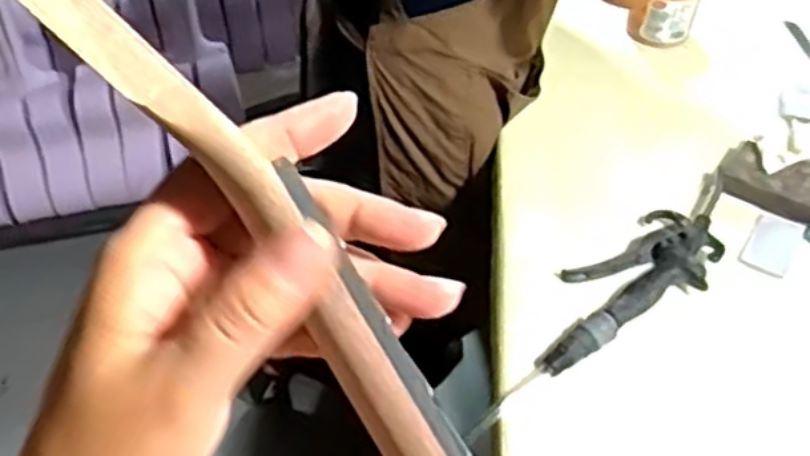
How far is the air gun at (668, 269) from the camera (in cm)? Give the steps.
Endpoints: (534, 363), (724, 244)
Actual span ~ 20.7 cm
Span in the image = sqrt((724 - 534)**2 + (363 - 244)**2) = 224 px
Focal length ~ 870 px
Distance from the camera = focal length * actual span / span in the image = 870 * 20.7 / 224 = 80.4 cm
